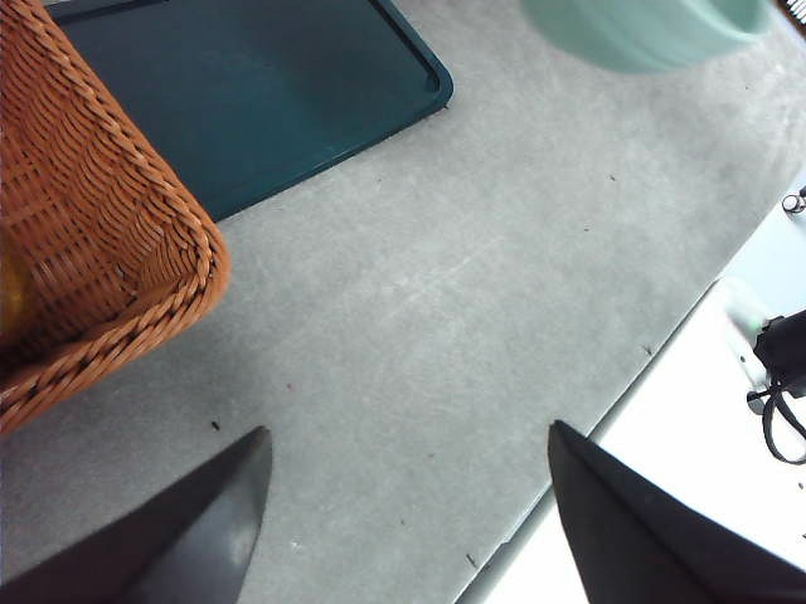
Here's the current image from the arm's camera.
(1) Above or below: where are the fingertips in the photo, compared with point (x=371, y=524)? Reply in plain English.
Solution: The fingertips appear above point (x=371, y=524) in the photo.
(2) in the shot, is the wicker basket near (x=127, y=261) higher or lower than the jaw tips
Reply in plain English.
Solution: In the shot, the wicker basket near (x=127, y=261) appears higher than the jaw tips.
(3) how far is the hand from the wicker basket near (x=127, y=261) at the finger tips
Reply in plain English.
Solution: The wicker basket near (x=127, y=261) sits 9.0 inches from the gripper's fingertips.
